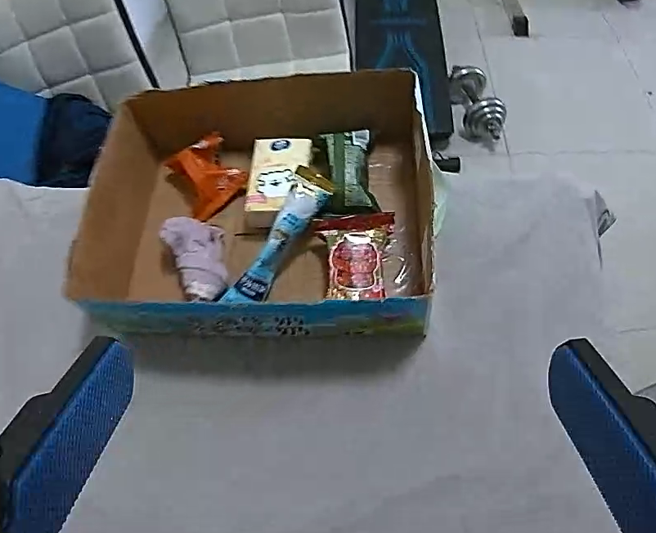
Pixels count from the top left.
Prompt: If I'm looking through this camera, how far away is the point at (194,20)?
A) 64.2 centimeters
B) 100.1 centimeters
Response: B) 100.1 centimeters

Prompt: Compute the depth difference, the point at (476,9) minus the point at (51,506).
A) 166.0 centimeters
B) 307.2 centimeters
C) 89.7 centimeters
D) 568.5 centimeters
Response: A) 166.0 centimeters

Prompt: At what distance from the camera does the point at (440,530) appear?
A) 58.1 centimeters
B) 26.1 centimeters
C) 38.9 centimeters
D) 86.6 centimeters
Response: C) 38.9 centimeters

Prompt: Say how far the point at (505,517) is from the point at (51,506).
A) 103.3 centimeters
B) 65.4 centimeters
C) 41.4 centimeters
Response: C) 41.4 centimeters

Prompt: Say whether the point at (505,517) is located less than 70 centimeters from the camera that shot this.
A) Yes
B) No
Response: A) Yes

